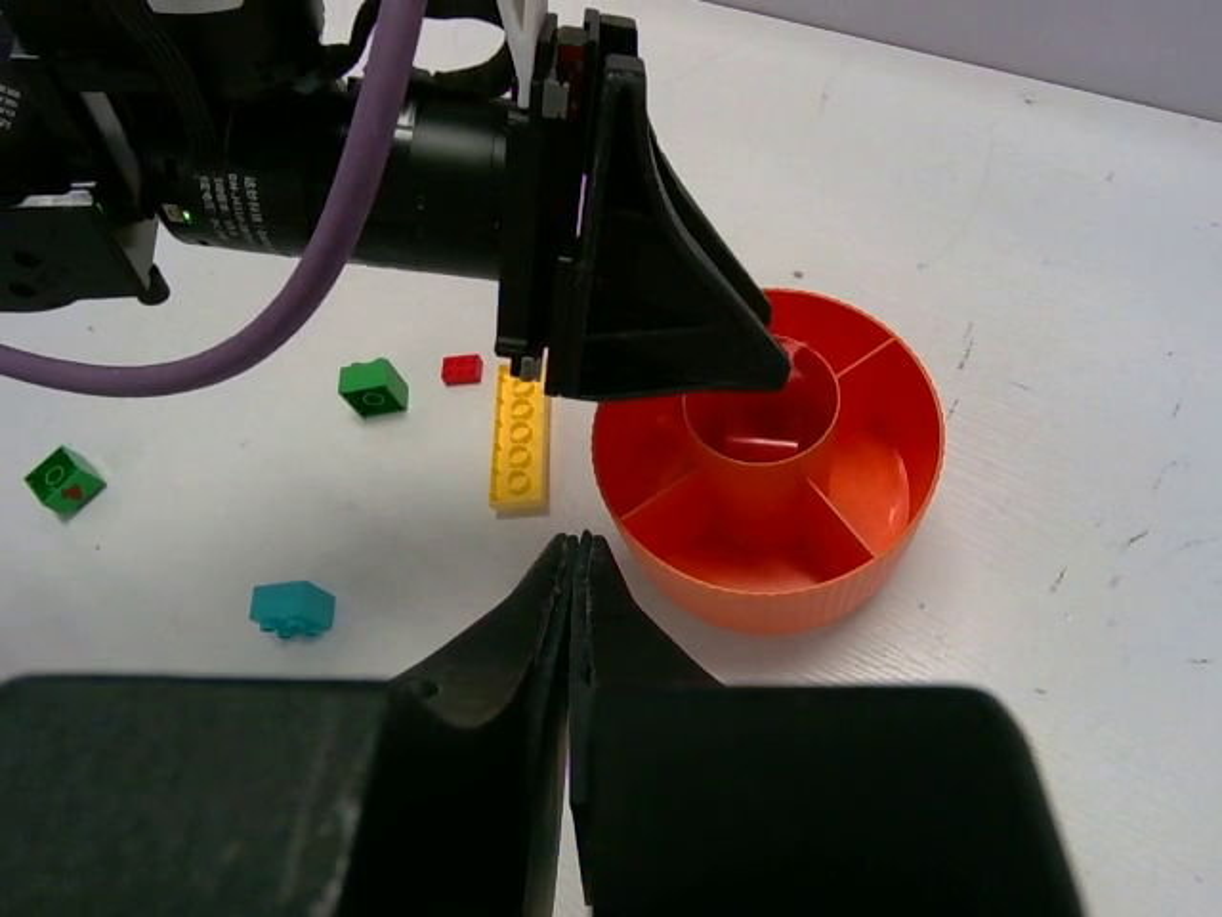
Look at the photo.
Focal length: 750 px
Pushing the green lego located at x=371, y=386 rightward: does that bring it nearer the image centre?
yes
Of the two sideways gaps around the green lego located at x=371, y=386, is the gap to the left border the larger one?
no
